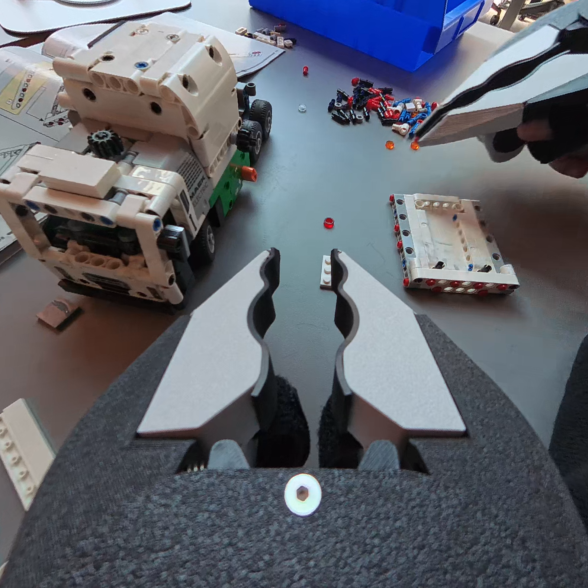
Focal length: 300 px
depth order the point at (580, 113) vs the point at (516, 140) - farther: The point at (516, 140).
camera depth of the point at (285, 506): 2 in.
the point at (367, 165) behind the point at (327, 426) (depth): 4 in.
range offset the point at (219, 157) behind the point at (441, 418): 4 in.
